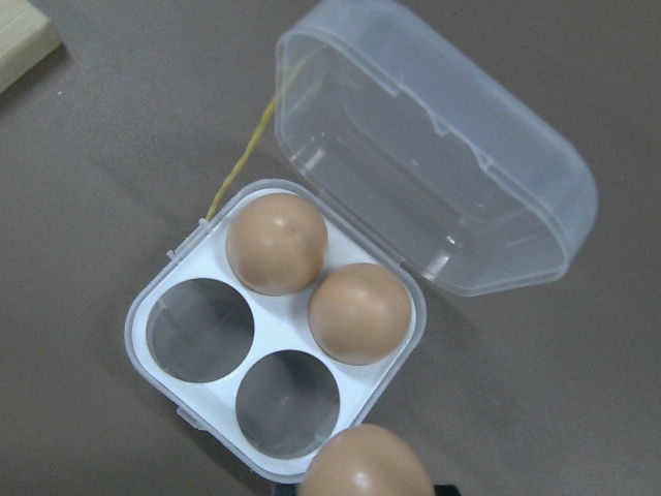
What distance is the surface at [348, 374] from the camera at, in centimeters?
About 20 cm.

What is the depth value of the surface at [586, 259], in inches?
About 11 in.

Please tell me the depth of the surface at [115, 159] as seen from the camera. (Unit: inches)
About 9 in.

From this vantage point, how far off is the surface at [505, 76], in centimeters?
About 30 cm.

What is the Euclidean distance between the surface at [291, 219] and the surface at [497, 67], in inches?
About 7 in.

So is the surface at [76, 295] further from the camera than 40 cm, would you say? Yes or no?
No.

